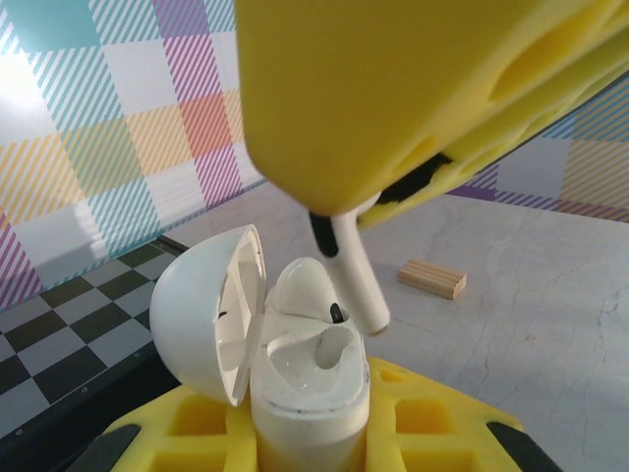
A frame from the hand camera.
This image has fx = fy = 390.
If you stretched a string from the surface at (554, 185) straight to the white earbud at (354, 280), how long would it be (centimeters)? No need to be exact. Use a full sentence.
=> Taking depth into account, the surface at (554, 185) and the white earbud at (354, 280) are 62 cm apart.
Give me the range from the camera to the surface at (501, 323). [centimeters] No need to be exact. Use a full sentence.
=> Relative to the camera, the surface at (501, 323) sits at a depth of 33 cm.
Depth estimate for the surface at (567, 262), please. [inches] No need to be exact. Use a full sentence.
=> The range from the camera to the surface at (567, 262) is 16 in.
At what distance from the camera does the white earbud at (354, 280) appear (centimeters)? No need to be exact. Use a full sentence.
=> The camera is separated from the white earbud at (354, 280) by 5 cm.
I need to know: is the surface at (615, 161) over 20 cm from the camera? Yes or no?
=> Yes.
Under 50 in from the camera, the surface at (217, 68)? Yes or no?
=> Yes.
